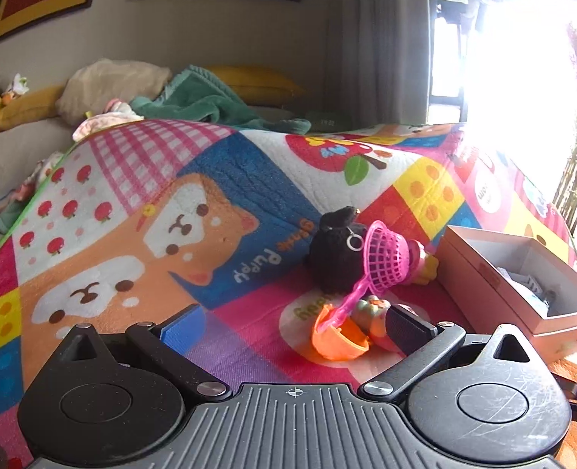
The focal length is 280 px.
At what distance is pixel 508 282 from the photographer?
20.1cm

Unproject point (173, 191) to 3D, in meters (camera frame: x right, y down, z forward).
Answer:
(-0.152, -0.057, 0.350)

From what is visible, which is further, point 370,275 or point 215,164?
point 215,164

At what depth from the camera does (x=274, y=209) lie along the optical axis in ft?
1.157

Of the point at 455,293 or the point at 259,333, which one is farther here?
the point at 455,293

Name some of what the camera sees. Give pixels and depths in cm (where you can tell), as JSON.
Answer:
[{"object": "small pink-green toy", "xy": [371, 314], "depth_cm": 22.1}, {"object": "green blanket", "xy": [206, 98], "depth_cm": 69.3}, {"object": "box", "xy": [494, 287], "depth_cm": 22.1}, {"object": "orange cup", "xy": [337, 338], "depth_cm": 19.6}, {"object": "pink net scoop", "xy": [388, 263]}, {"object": "patchwork play mat", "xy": [217, 200], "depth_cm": 35.3}]

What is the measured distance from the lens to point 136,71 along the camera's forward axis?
692 mm

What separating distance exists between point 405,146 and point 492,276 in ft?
1.106

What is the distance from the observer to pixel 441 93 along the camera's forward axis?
7.951 feet

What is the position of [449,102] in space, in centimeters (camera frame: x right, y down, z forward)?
(162.1, -135.3, 231.4)

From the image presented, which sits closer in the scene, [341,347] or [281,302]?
[341,347]

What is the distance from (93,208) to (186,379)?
0.374 metres

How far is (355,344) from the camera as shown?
7.55 inches

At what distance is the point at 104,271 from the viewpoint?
28.1 cm

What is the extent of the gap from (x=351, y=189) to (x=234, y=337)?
0.744 ft

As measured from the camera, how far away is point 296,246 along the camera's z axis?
13.59 inches

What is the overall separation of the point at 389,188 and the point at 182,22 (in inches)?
40.97

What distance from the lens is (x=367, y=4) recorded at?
62.5 centimetres
